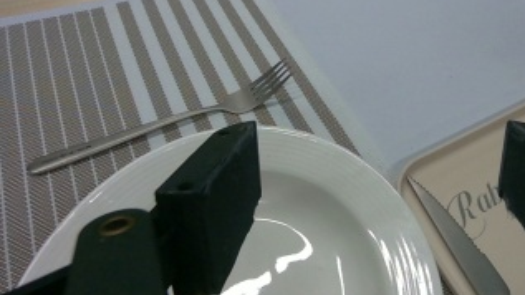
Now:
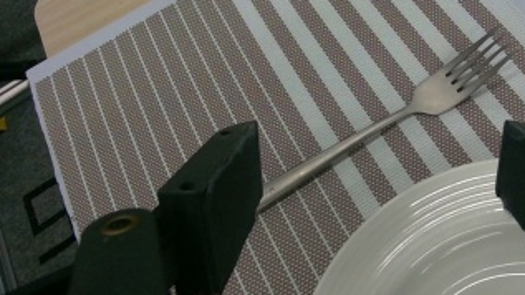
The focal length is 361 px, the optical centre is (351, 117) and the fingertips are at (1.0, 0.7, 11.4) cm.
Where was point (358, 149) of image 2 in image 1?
[172, 129]
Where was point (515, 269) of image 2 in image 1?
[262, 215]
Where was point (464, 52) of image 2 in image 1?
[265, 73]
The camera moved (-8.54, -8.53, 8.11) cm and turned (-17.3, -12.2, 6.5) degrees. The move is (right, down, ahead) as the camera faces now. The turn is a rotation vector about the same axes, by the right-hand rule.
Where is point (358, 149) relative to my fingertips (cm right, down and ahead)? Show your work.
In image 1: (172, 129)
Lens distortion: small
Corrected for the turn = (172, 129) rotated by (17.3, 12.2, -6.5) degrees = (253, 36)
Parallax in y = 36 - 149 = -113 px
Pixels from centre = 36 - 117 = -81 px
Depth = (focal length * move down - pixels from centre * move ahead) / parallax = (361 * (-8.53) - (-81) * 8.11) / (-113) = (-3079.33 - (-656.91)) / (-113) = -2422.42 / (-113) = 21.4 cm
Right of the camera = (x - centre x) * depth / focal length = (358 - 351) * 21.4 / 361 = 0.4 cm
Down from the camera = (y - centre y) * depth / focal length = (149 - 117) * 21.4 / 361 = 1.9 cm
From the fingertips = (right, down, depth) - fingertips = (0.4, 1.9, 21.4) - (1.0, 0.7, 11.4) = (-0.6, 1.2, 10.0) cm
Is that point where the fingertips would close? no
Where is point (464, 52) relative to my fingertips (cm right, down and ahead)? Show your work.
In image 1: (265, 73)
Lens distortion: small
Corrected for the turn = (265, 73) rotated by (17.3, 12.2, -6.5) degrees = (329, -36)
Parallax in x = 329 - 464 = -135 px
Pixels from centre = 329 - 351 = -22 px
Depth = (focal length * move right - pixels from centre * move ahead) / parallax = (361 * (-8.54) - (-22) * 8.11) / (-135) = (-3082.94 - (-178.42)) / (-135) = -2904.52 / (-135) = 21.5 cm
Right of the camera = (x - centre x) * depth / focal length = (464 - 351) * 21.5 / 361 = 6.7 cm
Down from the camera = (y - centre y) * depth / focal length = (52 - 117) * 21.5 / 361 = -3.9 cm
From the fingertips = (right, down, depth) - fingertips = (6.7, -3.9, 21.5) - (1.0, 0.7, 11.4) = (5.7, -4.6, 10.1) cm
Is that point where the fingertips would close? no
